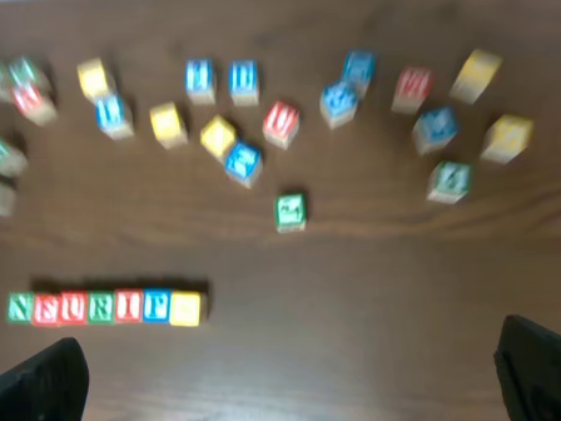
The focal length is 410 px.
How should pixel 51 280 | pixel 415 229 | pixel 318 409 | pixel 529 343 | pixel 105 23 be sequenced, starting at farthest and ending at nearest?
pixel 105 23 → pixel 51 280 → pixel 415 229 → pixel 318 409 → pixel 529 343

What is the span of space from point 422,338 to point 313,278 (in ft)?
0.41

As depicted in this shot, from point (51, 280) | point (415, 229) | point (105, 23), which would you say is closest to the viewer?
point (415, 229)

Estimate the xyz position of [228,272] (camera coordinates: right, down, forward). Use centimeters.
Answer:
(-5.7, 6.8, 44.4)

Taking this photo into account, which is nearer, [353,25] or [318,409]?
[318,409]

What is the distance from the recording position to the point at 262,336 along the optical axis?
42.6cm

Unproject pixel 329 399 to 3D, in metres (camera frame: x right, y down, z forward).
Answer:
(0.050, 0.190, 0.406)

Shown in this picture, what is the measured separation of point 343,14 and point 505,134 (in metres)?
0.24

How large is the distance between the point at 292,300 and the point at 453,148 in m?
0.24

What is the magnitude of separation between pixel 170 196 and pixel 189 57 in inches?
7.04

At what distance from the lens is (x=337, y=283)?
42.9 centimetres

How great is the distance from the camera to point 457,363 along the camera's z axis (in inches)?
15.79

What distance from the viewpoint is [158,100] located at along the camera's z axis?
0.50m

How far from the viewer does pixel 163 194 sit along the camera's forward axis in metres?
0.47

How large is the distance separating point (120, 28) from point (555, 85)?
528 mm

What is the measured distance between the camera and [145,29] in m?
0.52

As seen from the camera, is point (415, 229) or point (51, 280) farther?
point (51, 280)

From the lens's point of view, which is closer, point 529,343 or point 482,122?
point 529,343

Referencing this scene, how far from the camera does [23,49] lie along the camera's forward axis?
0.53m

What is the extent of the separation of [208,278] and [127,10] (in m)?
0.37

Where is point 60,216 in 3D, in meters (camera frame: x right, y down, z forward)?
(-0.260, 0.007, 0.478)

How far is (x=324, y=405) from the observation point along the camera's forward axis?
40.6 cm

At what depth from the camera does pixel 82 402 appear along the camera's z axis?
0.09 metres
